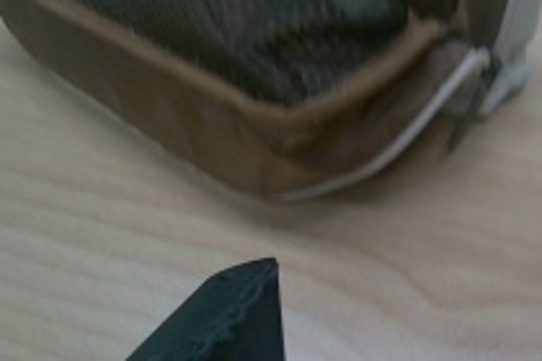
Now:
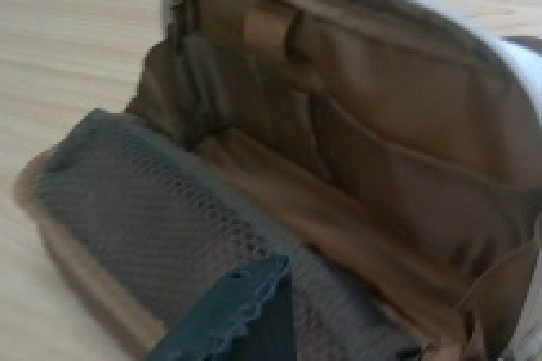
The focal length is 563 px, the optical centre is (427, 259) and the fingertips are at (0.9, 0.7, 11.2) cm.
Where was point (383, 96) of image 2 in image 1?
out of view
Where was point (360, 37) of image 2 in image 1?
out of view
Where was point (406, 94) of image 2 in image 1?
out of view
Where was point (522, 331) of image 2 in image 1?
[506, 40]
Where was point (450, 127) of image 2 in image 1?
out of view
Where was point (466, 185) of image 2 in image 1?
out of view
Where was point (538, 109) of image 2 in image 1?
out of view
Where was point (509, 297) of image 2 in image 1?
out of view
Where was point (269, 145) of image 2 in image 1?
out of view
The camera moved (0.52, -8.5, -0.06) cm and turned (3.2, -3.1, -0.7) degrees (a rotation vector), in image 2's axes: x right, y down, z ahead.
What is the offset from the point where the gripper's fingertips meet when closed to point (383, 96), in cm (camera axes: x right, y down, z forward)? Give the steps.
Match in image 1: out of view, so can't triangulate
Depth by eye ≈ 20.6 cm
Right of the camera = (x - centre x) · depth / focal length = (383 - 427) · 20.6 / 563 = -1.6 cm
Down from the camera = (y - centre y) · depth / focal length = (96 - 259) · 20.6 / 563 = -6.0 cm
From the fingertips = (right, down, depth) - fingertips = (-1.6, -6.0, 20.6) - (0.9, 0.7, 11.2) = (-2.5, -6.7, 9.4) cm
Is that point where the fingertips would close? no
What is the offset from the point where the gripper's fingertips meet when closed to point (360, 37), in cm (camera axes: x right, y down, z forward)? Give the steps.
Match in image 1: out of view, so can't triangulate
Depth by eye ≈ 19.9 cm
Right of the camera = (x - centre x) · depth / focal length = (360 - 427) · 19.9 / 563 = -2.4 cm
Down from the camera = (y - centre y) · depth / focal length = (37 - 259) · 19.9 / 563 = -7.8 cm
From the fingertips = (right, down, depth) - fingertips = (-2.4, -7.8, 19.9) - (0.9, 0.7, 11.2) = (-3.3, -8.5, 8.7) cm
Is that point where the fingertips would close? no
